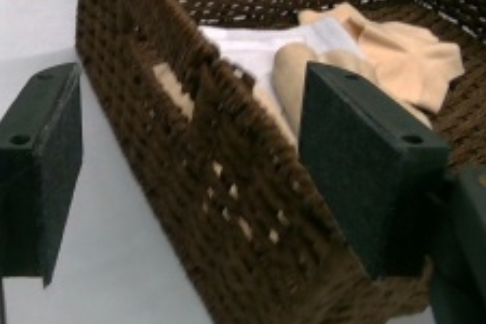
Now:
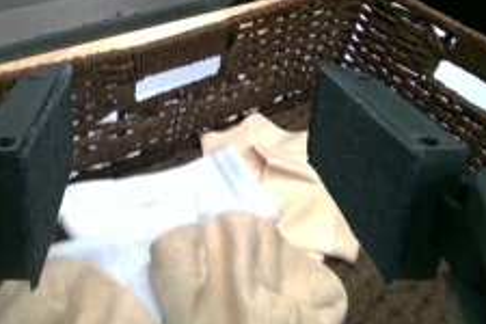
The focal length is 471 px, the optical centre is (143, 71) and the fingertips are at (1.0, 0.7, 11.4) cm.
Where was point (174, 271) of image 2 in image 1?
[297, 69]
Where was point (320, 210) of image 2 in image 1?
[408, 73]
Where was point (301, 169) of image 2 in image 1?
[393, 39]
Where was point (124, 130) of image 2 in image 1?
out of view
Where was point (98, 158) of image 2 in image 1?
[213, 10]
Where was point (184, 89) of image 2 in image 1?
out of view
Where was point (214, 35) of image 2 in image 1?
out of view
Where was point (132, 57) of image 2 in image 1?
out of view
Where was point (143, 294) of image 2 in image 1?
[268, 92]
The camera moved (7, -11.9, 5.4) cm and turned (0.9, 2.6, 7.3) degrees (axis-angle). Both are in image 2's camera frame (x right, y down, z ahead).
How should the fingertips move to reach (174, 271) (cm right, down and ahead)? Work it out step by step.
Same point in image 1: (297, 69)
Lens distortion: small
With the camera's turn undone = (297, 69) rotated by (-0.9, -2.6, -7.3) degrees = (273, 58)
Shift in y = 58 - 271 = -213 px
Pixels from centre = 58 - 71 = -13 px
Depth = (focal length * move down - pixels from centre * move ahead) / shift = (471 * (-11.9) - (-13) * 5.4) / (-213) = (-5604.9 - (-70.2)) / (-213) = -5534.7 / (-213) = 26.0 cm
Right of the camera = (x - centre x) * depth / focal length = (174 - 143) * 26.0 / 471 = 1.7 cm
Down from the camera = (y - centre y) * depth / focal length = (271 - 71) * 26.0 / 471 = 11.0 cm
From the fingertips = (right, down, depth) - fingertips = (1.7, 11.0, 26.0) - (1.0, 0.7, 11.4) = (0.7, 10.3, 14.6) cm
Between the fingers? no
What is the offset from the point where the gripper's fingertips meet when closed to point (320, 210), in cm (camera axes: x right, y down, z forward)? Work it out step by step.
Same point in image 1: (408, 73)
Lens distortion: small
With the camera's turn undone = (408, 73) rotated by (-0.9, -2.6, -7.3) degrees = (379, 49)
Shift in y = 49 - 210 = -161 px
Pixels from centre = 49 - 71 = -22 px
Depth = (focal length * move down - pixels from centre * move ahead) / shift = (471 * (-11.9) - (-22) * 5.4) / (-161) = (-5604.9 - (-118.8)) / (-161) = -5486.1 / (-161) = 34.1 cm
Right of the camera = (x - centre x) * depth / focal length = (320 - 143) * 34.1 / 471 = 12.8 cm
Down from the camera = (y - centre y) * depth / focal length = (210 - 71) * 34.1 / 471 = 10.1 cm
From the fingertips = (right, down, depth) - fingertips = (12.8, 10.1, 34.1) - (1.0, 0.7, 11.4) = (11.8, 9.4, 22.7) cm
Between the fingers? no
